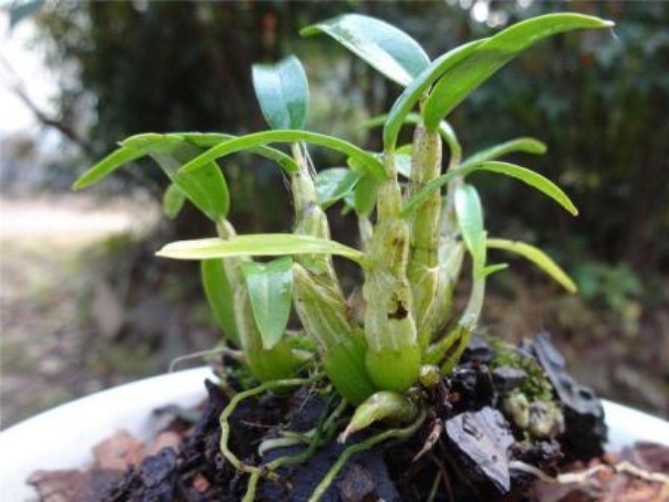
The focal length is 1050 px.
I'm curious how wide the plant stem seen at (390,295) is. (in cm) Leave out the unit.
1.0
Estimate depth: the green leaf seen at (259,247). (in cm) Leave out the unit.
21.2
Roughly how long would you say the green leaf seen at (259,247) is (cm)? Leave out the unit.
4.2
